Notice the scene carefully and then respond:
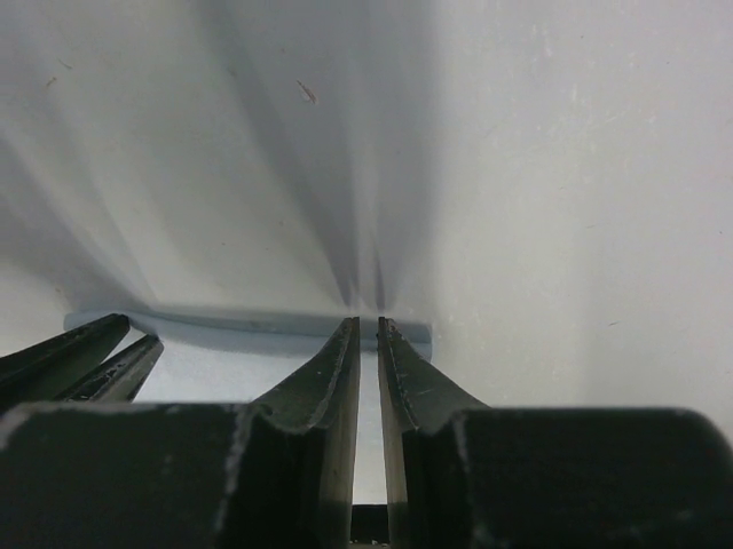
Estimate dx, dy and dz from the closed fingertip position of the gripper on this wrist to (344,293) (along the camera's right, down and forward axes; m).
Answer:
(-0.008, -0.011, 0.004)

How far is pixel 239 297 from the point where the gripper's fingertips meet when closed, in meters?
0.048

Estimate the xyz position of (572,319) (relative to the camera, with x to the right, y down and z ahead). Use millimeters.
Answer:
(67, 14, 149)

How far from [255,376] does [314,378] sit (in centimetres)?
10.0

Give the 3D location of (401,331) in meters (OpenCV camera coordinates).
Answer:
(0.011, 0.019, 0.161)

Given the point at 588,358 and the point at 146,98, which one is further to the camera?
the point at 588,358

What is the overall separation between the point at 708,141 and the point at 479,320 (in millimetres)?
81

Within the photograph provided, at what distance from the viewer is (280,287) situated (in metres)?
0.155

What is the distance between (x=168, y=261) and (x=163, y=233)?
1.1cm

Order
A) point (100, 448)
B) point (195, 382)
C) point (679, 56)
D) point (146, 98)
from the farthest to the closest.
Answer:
point (195, 382), point (146, 98), point (679, 56), point (100, 448)

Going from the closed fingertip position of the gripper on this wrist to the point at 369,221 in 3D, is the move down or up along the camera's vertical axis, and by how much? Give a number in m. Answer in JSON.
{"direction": "up", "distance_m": 0.034}

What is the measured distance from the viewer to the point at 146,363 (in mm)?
164

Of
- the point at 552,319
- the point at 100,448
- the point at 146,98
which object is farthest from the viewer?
the point at 552,319

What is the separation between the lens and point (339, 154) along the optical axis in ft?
0.408

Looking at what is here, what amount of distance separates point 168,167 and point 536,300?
12.2 centimetres

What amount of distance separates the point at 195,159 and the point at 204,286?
4.8cm

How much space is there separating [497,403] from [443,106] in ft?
0.387

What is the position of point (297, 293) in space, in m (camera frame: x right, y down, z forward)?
(-0.026, 0.005, 0.156)

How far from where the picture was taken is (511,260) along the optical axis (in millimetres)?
138

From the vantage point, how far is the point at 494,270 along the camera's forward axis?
0.141 meters

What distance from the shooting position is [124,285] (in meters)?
0.163

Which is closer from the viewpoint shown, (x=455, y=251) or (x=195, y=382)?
(x=455, y=251)

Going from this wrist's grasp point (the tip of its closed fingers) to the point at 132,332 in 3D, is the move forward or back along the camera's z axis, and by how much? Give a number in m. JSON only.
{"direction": "forward", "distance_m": 0.029}

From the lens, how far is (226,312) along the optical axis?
166mm

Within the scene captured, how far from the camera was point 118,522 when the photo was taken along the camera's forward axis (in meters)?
0.030

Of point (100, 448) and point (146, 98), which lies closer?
point (100, 448)

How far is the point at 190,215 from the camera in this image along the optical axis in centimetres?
14.2
